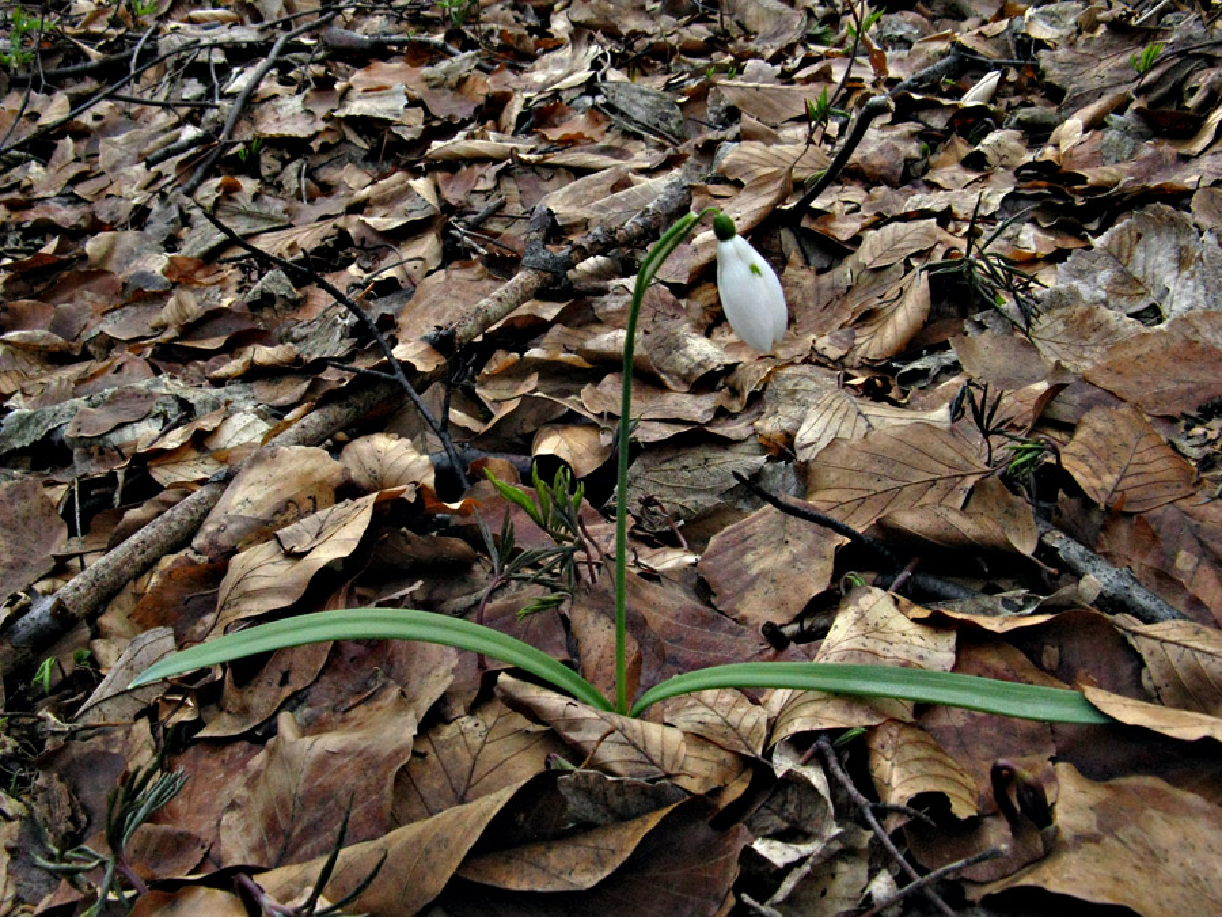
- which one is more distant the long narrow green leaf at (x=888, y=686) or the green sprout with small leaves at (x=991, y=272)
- Looking at the long narrow green leaf at (x=888, y=686) and the green sprout with small leaves at (x=991, y=272), the one further back is the green sprout with small leaves.
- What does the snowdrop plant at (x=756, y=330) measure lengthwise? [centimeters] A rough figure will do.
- The span of the snowdrop plant at (x=756, y=330) along its longest direction is 19 cm.
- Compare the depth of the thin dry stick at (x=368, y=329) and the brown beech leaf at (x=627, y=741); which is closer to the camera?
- The nearer to the camera, of the thin dry stick at (x=368, y=329) and the brown beech leaf at (x=627, y=741), is the brown beech leaf.
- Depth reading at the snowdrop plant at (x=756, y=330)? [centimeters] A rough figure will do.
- The snowdrop plant at (x=756, y=330) is at a depth of 20 cm.
